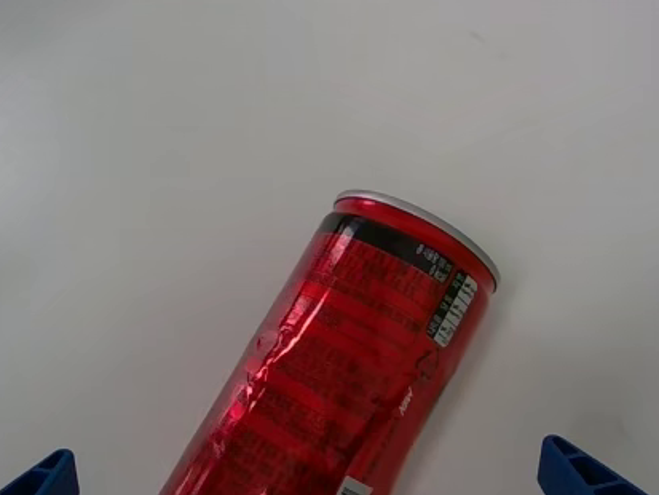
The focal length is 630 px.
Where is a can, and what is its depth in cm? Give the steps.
Pixel: (326, 399)
Edge pixels: (237, 365), (405, 457)
Span in pixels = sqrt((405 - 237)^2 + (457 - 365)^2) = 192 px
Physical span ≈ 4.8 cm
Distance = focal length * physical span / span in pixels = 630 * 4.8 / 192 = 15.8 cm
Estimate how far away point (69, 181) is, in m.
0.239
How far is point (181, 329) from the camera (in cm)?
21.2
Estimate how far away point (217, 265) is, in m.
0.217
